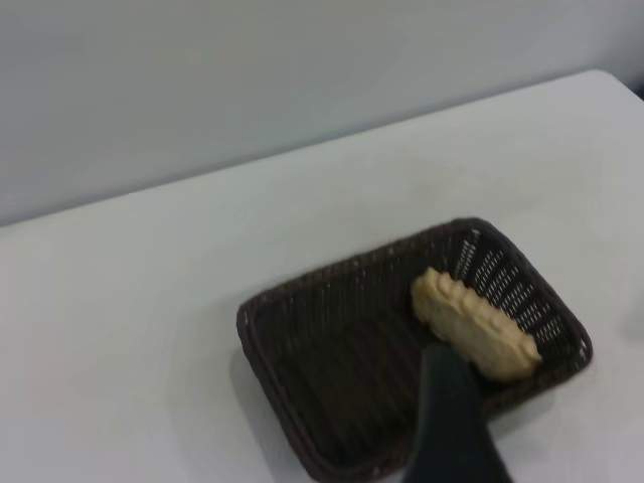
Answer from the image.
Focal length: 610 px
viewer distance to pixel x=343, y=196 (mm) = 806
spatial distance pixel x=209, y=163 to the basket @ x=332, y=362 (mm) = 337
